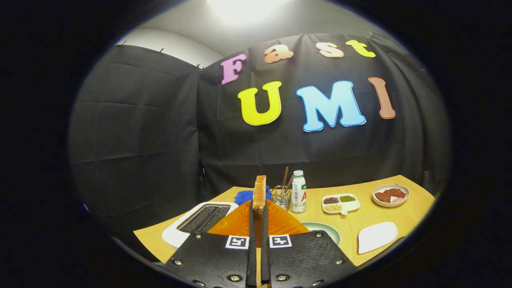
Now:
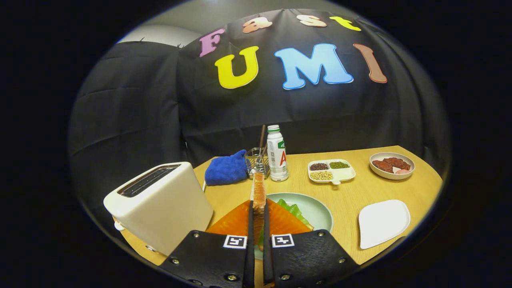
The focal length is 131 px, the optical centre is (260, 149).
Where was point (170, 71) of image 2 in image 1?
[190, 95]
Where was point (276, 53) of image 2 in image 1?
[297, 92]
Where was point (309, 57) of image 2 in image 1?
[328, 97]
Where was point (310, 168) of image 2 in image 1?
[324, 202]
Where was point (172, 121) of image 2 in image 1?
[192, 147]
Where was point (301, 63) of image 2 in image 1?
[321, 104]
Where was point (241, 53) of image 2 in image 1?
[264, 87]
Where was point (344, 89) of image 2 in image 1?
[357, 129]
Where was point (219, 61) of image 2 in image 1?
[242, 93]
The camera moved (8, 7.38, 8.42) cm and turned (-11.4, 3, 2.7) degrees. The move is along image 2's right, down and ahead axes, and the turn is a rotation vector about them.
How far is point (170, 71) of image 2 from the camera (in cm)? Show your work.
In image 1: (190, 95)
Lens distortion: too large to triangulate
Depth by eye ~ 72.6 cm
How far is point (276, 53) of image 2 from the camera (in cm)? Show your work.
In image 1: (297, 92)
Lens distortion: too large to triangulate
Depth by eye ~ 52.4 cm
